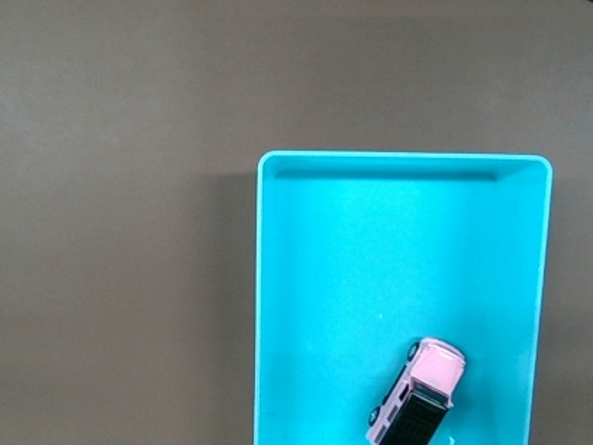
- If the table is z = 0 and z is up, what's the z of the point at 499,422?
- 4.8 cm
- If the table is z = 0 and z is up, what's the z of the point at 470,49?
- 0.0 cm
